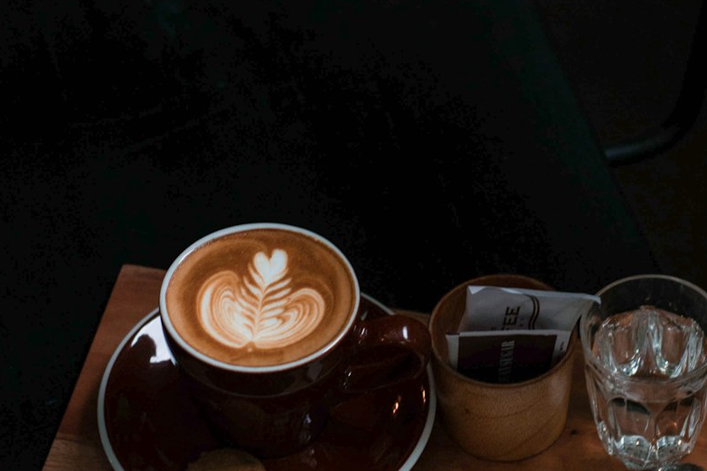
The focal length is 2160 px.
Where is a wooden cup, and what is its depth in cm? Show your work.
Location: (493, 402)
Endpoints: (450, 291), (530, 456)
Apparent span = sqrt((530 - 450)^2 + (456 - 291)^2) = 183 px
Physical span ≈ 8.3 cm
Depth = focal length * physical span / apparent span = 2160 * 8.3 / 183 = 98.0 cm
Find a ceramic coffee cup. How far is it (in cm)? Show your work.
Location: (277, 334)
Endpoints: (162, 282), (405, 381)
Apparent span = sqrt((405 - 162)^2 + (381 - 282)^2) = 262 px
Physical span ≈ 11.8 cm
Depth = focal length * physical span / apparent span = 2160 * 11.8 / 262 = 97.3 cm
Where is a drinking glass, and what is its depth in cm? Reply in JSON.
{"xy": [651, 366], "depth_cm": 103.9}
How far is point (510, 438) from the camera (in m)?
0.991
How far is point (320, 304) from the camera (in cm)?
97.3
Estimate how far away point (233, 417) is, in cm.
97.2
